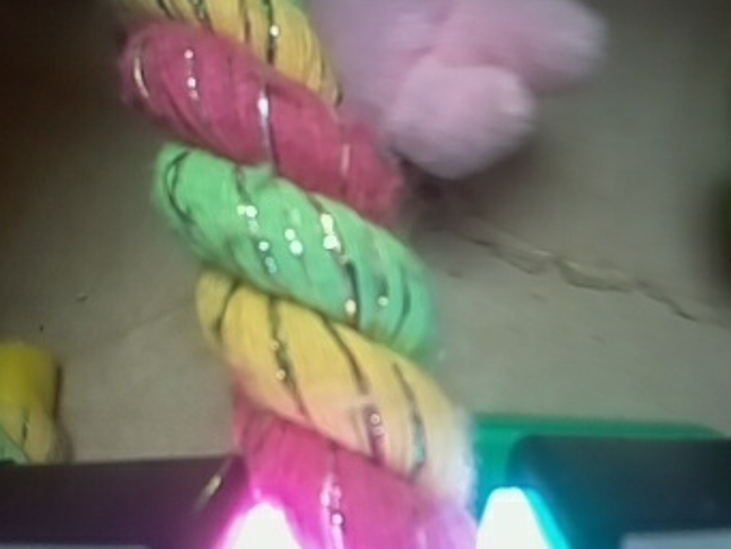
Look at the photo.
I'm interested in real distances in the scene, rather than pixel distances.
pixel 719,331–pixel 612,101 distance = 4.7 centimetres
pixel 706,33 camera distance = 13.2 centimetres
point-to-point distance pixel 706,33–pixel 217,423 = 11.7 centimetres
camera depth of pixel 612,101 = 13.2 centimetres
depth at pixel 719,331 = 12.9 centimetres
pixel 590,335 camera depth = 12.9 centimetres
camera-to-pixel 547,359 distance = 12.9 centimetres
